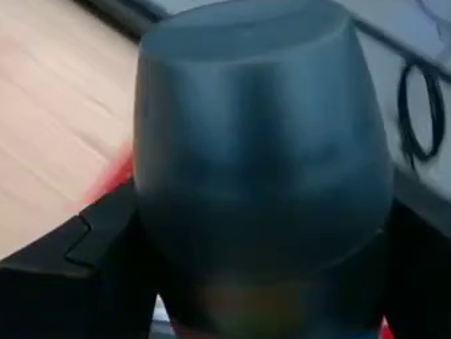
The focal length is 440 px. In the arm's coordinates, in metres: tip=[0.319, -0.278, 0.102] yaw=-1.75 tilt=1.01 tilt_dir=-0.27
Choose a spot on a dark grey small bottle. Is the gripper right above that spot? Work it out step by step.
Dark grey small bottle: pixel (252, 129)
Going straight down, the gripper lands at: (257, 179)
Error right in the image ~ -0.011 m
Error up in the image ~ -0.014 m, after correcting for the viewing angle (in raw pixels, the point is above the landing spot)
Image right, in the arm's axes = (cos(yaw), sin(yaw)) = (cos(-1.75), sin(-1.75)) = (-0.178, -0.984)
Image up, in the arm's axes = (-sin(yaw), cos(yaw)) = (0.984, -0.178)
Move = error right * image right + error up * image up = -0.011 * (-0.178, -0.984) + (-0.014) * (0.984, -0.178) = (-0.012, 0.013) m
Goal = tip + move = (0.319, -0.278) + (-0.012, 0.013) = (0.307, -0.265) m
Length of the move = sqrt((-0.012)**2 + 0.013**2) = 0.018 m
Lined up (within 0.02 m)? 0.018 < 0.02, so yes
